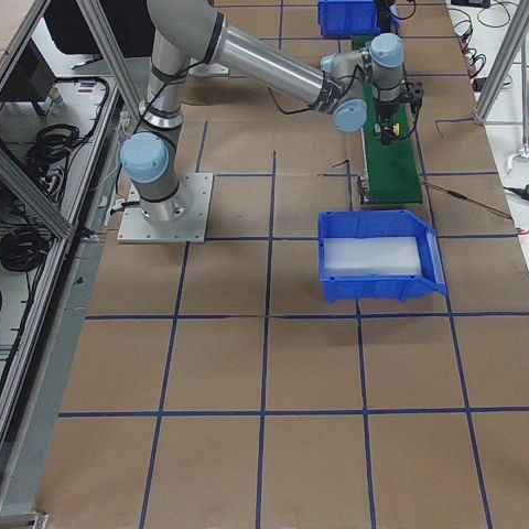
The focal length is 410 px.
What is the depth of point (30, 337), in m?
1.710
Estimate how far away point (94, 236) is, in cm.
213.6
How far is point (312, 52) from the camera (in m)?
1.614
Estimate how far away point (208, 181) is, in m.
1.276
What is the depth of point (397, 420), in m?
0.933
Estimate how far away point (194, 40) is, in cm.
74.8
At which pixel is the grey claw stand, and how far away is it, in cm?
(526, 152), 141.9 cm
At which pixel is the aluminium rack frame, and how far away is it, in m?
(39, 159), 2.160 m
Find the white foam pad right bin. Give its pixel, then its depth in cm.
(351, 256), 111.6 cm
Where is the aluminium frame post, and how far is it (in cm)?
(522, 22), 109.8 cm
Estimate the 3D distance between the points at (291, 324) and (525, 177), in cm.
95.5
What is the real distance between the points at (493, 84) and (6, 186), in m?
1.855
